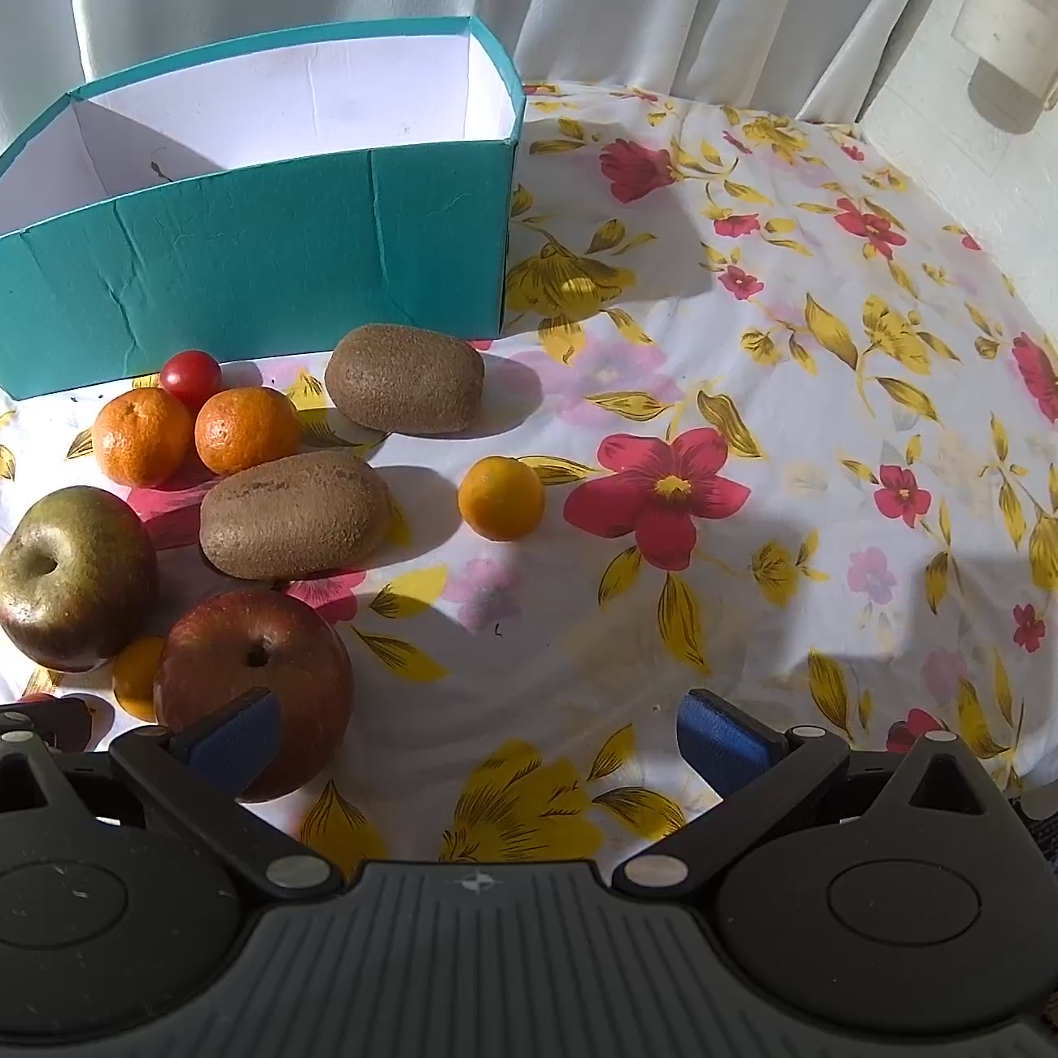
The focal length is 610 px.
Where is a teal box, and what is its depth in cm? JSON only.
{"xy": [272, 192], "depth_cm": 19.0}
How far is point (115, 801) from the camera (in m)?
0.07
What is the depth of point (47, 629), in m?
0.17
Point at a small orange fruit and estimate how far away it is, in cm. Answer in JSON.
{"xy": [502, 494], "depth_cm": 22.0}
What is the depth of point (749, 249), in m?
0.33
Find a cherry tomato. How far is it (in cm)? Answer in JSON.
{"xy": [190, 373], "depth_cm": 24.5}
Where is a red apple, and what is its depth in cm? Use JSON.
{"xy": [258, 637], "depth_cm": 17.4}
